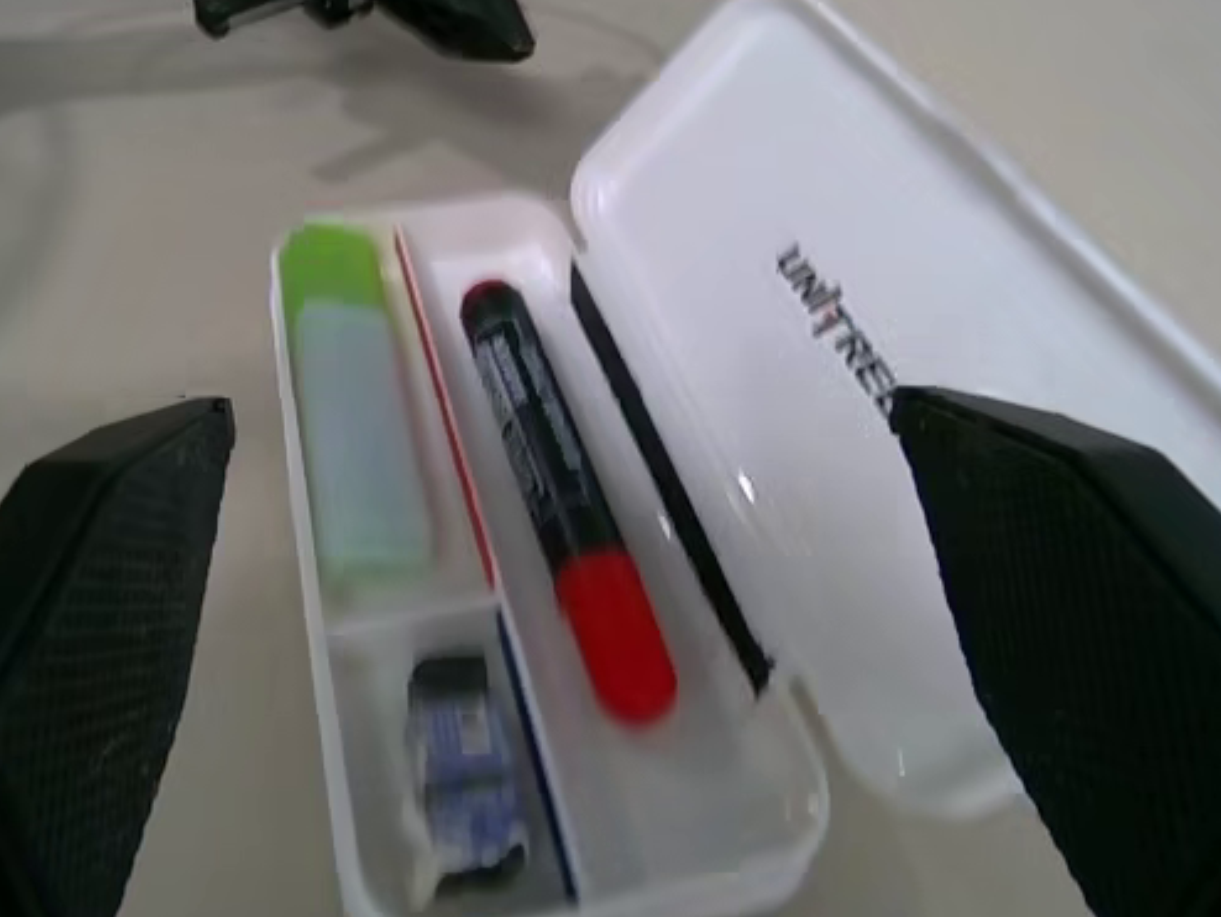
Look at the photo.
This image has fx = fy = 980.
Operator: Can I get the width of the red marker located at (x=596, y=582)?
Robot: 1.8 centimeters
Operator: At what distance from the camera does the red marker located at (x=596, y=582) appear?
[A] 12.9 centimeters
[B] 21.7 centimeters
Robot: B
